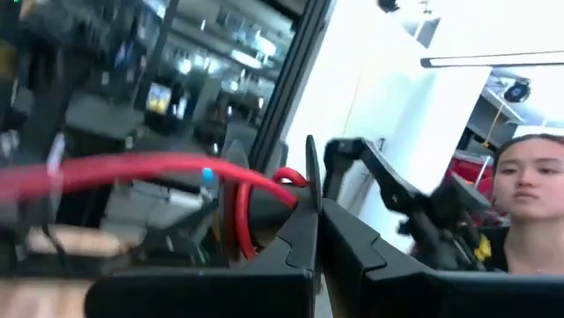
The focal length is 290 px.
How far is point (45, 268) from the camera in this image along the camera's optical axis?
18.80 inches

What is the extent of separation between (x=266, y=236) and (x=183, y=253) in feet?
2.06

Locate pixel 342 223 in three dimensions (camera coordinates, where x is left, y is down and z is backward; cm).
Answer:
(-1.6, 1.7, -8.0)

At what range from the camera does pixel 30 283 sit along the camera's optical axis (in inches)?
18.17

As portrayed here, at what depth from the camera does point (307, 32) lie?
22.73 inches

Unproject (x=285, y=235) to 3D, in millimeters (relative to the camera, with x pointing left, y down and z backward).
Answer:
(0, 19, -73)

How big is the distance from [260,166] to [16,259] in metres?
0.45

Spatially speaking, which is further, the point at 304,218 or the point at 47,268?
the point at 47,268

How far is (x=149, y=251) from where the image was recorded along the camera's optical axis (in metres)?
0.63

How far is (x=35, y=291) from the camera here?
451 millimetres

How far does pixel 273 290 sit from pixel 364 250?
0.04 meters

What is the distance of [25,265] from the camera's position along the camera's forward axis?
47.4 cm

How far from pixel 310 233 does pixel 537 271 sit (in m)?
0.74

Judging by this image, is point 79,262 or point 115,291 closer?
point 115,291

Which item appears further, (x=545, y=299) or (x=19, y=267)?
(x=19, y=267)

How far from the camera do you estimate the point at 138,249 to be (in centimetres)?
54.5

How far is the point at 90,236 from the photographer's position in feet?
2.06

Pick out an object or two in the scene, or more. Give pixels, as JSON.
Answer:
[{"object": "red cord", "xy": [159, 168]}]
